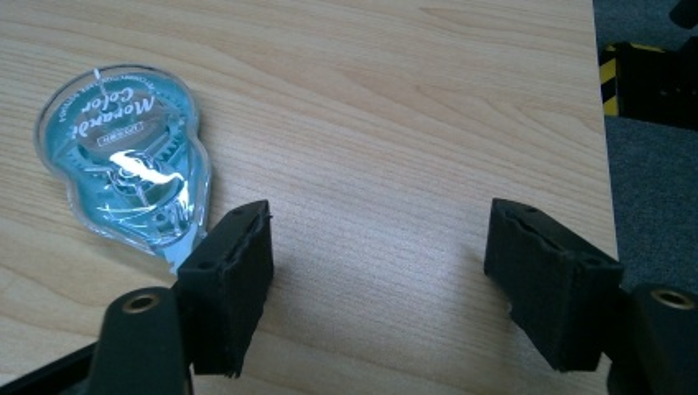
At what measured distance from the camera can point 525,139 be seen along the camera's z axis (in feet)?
0.438

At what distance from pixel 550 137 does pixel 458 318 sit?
0.079 meters

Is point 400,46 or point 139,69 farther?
point 400,46

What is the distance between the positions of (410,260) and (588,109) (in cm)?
9.9

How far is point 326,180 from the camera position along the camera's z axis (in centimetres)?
12.5

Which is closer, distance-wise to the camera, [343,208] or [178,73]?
[343,208]

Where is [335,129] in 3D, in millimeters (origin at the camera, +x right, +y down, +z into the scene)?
(-5, -26, 136)

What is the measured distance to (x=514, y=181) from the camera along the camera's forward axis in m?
0.124

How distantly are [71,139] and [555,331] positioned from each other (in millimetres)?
148

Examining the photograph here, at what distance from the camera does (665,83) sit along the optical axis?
3.477 feet

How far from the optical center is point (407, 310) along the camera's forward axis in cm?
10.3

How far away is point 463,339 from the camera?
0.099m

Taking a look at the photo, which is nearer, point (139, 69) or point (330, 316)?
point (330, 316)

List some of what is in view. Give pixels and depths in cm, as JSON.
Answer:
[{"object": "dispenser", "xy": [132, 165], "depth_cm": 11.5}]

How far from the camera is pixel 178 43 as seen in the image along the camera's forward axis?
0.161 metres

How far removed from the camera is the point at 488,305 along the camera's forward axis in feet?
0.341

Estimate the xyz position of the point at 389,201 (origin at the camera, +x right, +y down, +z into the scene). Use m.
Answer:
(0.014, 0.002, 0.121)

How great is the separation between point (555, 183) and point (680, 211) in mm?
1056
